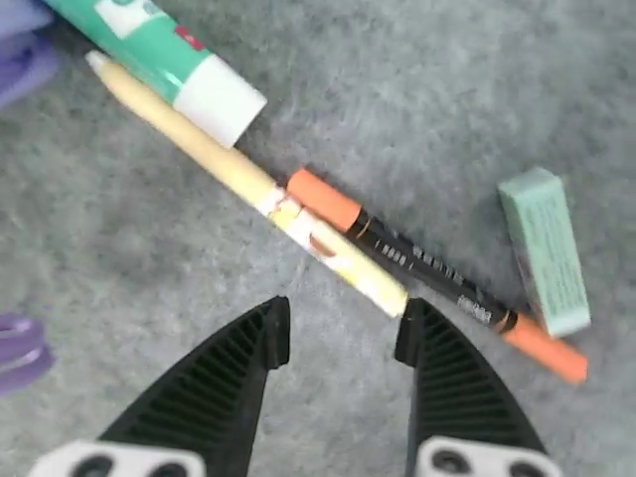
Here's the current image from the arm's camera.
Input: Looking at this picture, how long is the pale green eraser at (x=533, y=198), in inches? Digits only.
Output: 2.6
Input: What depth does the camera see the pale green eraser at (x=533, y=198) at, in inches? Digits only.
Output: 6.2
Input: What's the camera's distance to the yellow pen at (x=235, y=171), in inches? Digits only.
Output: 6.1
